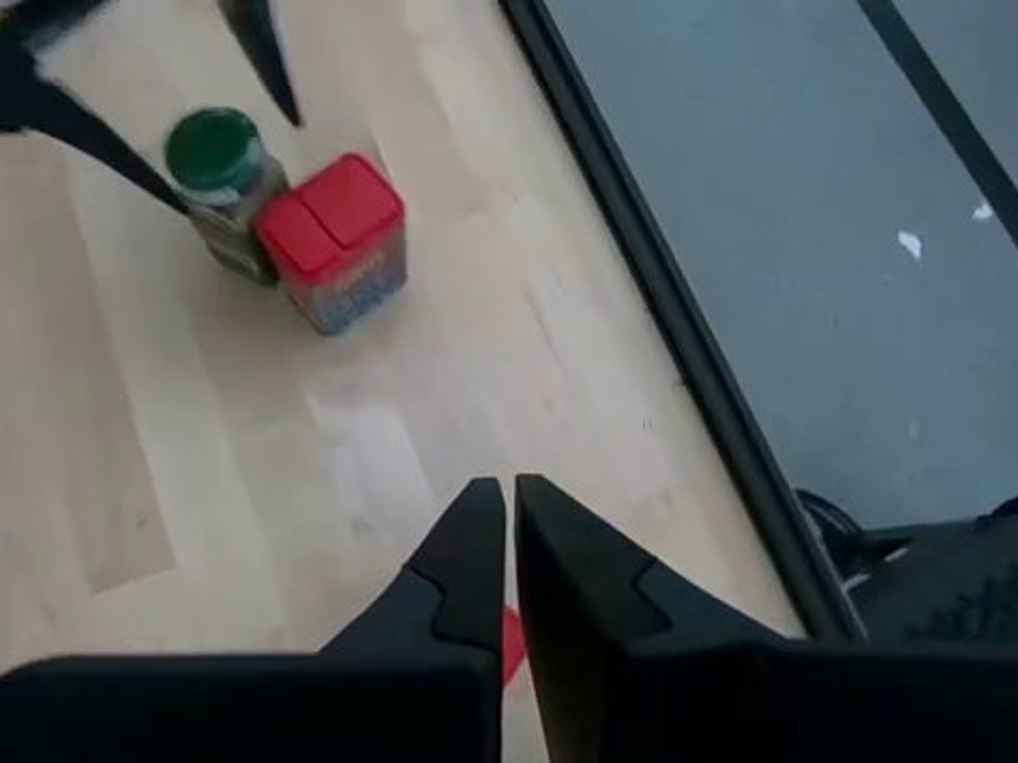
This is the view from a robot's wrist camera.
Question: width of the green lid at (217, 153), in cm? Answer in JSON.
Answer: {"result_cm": 4.3}

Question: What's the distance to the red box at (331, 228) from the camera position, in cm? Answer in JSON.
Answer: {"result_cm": 32.9}

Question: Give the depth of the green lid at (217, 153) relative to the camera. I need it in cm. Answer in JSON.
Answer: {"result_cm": 30.9}

